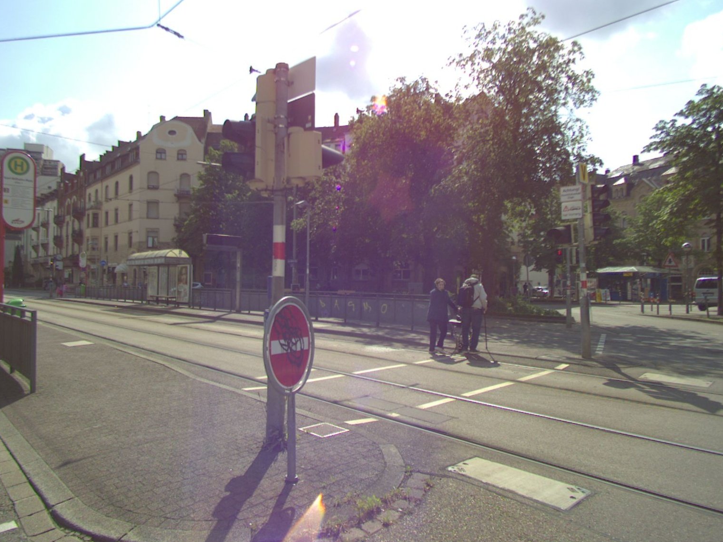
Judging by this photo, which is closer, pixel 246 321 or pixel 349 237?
pixel 246 321

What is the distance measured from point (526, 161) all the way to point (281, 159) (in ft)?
55.6

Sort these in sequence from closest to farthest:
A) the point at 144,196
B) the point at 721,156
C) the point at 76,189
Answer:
the point at 721,156
the point at 144,196
the point at 76,189

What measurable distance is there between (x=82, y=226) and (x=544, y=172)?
70675mm

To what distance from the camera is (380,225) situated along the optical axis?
25835 mm

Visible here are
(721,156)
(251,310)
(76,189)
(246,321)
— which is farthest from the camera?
(76,189)

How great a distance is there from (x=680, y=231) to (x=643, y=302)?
883 inches

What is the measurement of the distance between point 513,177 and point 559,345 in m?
7.47

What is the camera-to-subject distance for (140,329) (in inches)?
565

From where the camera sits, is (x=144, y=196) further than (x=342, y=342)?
Yes

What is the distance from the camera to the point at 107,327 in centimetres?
1479

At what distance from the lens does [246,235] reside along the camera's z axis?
120 ft

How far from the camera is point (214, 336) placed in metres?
12.6

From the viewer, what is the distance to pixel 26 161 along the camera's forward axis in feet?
27.0

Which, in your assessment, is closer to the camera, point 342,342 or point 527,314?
point 342,342

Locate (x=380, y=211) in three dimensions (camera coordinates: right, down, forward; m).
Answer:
(1.02, -3.21, 26.59)

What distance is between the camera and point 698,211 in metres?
24.8

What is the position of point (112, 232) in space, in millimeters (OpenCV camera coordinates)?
(-32971, -5005, 60450)

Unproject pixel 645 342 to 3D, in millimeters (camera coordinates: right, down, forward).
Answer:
(7388, 1804, 13085)

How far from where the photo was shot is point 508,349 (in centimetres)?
1057

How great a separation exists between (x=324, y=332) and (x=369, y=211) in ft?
39.0

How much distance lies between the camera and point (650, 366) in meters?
8.83

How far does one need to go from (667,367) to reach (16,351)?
10.3 m
